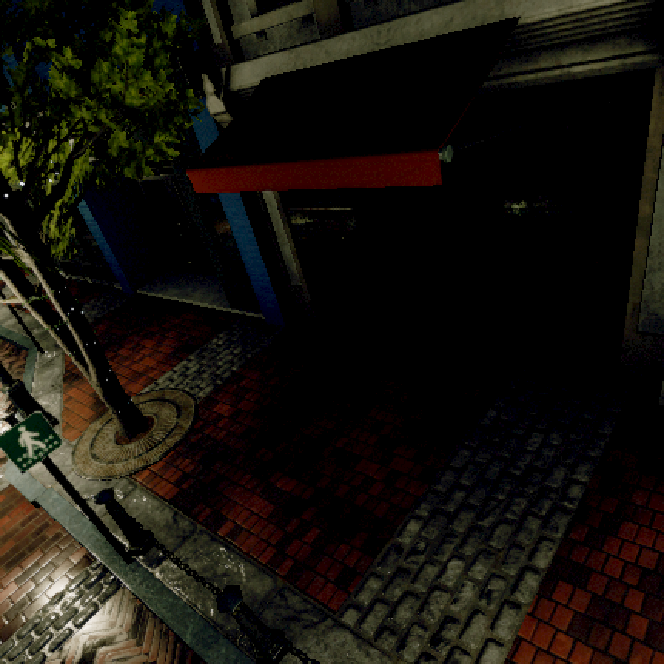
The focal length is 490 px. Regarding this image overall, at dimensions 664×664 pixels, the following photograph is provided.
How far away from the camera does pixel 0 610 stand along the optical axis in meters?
4.88

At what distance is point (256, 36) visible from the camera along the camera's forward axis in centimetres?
630

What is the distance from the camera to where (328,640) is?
3.72m

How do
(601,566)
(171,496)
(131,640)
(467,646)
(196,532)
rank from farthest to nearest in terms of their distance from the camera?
(171,496), (196,532), (131,640), (601,566), (467,646)

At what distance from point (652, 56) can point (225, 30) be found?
15.3 ft

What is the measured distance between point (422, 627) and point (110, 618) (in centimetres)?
305

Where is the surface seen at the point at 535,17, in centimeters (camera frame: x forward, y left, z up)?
(412, -156, 239)

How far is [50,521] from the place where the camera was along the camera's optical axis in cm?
588

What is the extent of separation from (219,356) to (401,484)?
422cm

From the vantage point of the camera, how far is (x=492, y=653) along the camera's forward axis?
3.38 metres

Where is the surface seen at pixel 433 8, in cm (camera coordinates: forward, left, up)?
(467, -88, 279)

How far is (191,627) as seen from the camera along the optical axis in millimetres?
4073

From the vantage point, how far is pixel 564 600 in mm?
3606

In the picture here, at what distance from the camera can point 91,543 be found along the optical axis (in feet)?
17.1

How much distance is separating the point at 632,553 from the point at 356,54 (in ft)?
16.9

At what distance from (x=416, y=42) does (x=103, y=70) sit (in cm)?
268

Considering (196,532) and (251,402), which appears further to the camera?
(251,402)

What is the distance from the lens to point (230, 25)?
640 centimetres

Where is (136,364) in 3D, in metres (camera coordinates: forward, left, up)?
(8.63, 3.46, -0.62)

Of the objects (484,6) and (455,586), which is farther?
(484,6)

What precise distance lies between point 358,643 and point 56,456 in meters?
5.24

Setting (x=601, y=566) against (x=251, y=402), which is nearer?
(x=601, y=566)

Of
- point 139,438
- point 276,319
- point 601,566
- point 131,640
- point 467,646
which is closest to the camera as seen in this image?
point 467,646
